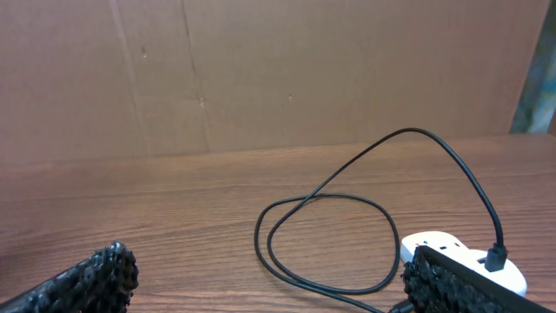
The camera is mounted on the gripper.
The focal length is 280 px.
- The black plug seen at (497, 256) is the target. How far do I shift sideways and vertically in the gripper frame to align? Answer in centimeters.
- Right 18.3 centimetres, down 10.1 centimetres.
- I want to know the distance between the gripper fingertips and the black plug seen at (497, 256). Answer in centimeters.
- Around 23.4 centimetres.
